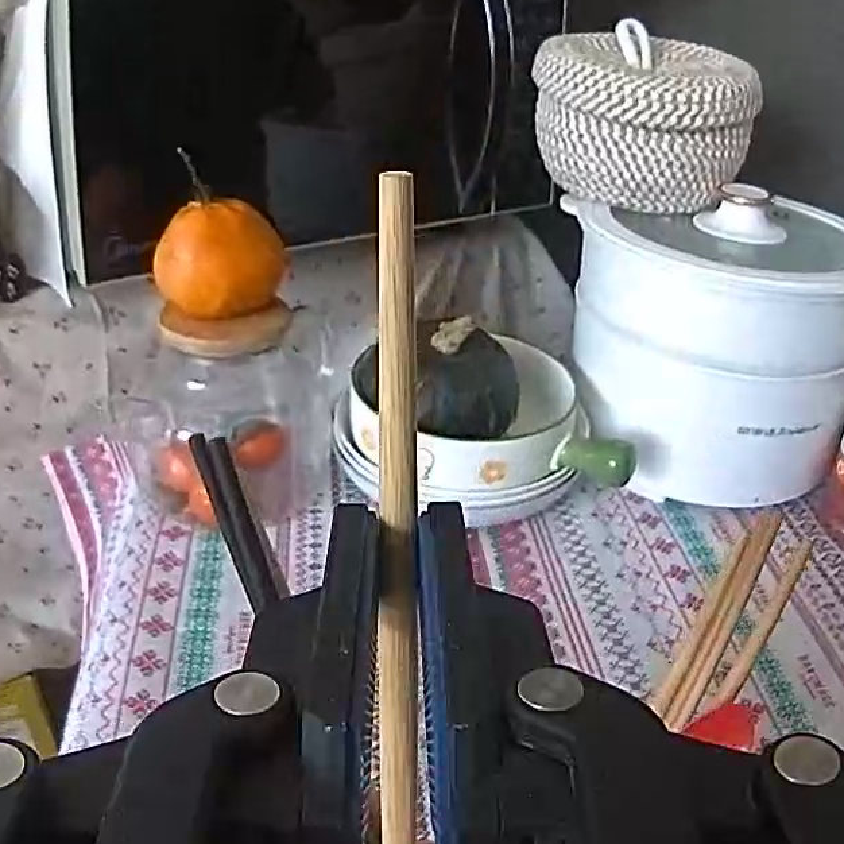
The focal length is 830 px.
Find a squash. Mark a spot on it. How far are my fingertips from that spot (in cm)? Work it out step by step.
Where the fingertips would meet: pixel (398, 533), depth ≈ 13.1 cm
Squash: pixel (219, 255), depth ≈ 47.7 cm
Forward = object depth - fingertip depth = 47.7 - 13.1 = 34.6 cm
Right of the fingertips ≈ -10.6 cm
Down from the fingertips ≈ -7.1 cm
Distance = sqrt(forward^2 + right^2 + down^2) = sqrt(34.6^2 + (-10.6)^2 + (-7.1)^2) = 36.9 cm
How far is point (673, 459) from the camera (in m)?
0.53
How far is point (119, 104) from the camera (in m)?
0.52
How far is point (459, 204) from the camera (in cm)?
73.6
